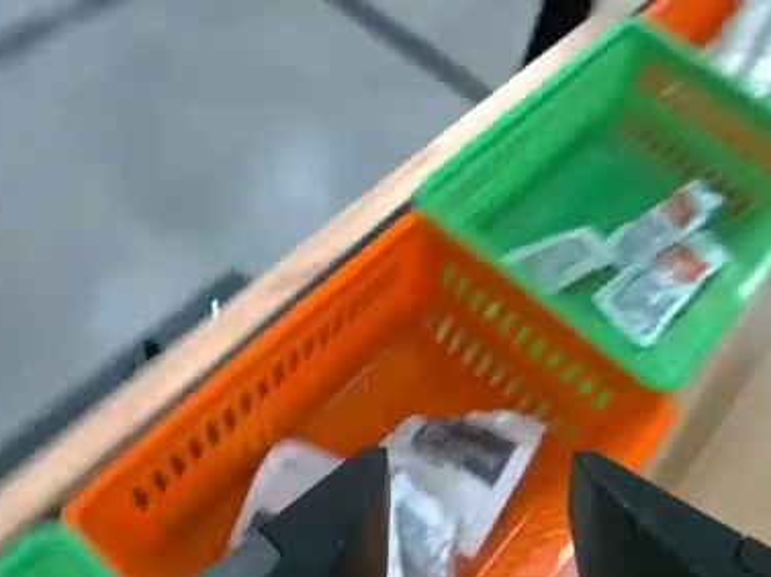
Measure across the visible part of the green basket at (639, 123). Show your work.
Actual span: about 11.3 cm
Edges: (526, 100), (761, 281)
Span in the image = sqrt((761 - 526)^2 + (281 - 100)^2) = 297 px
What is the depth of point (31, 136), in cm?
132.7
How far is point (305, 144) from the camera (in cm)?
140.2
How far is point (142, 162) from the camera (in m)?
1.331
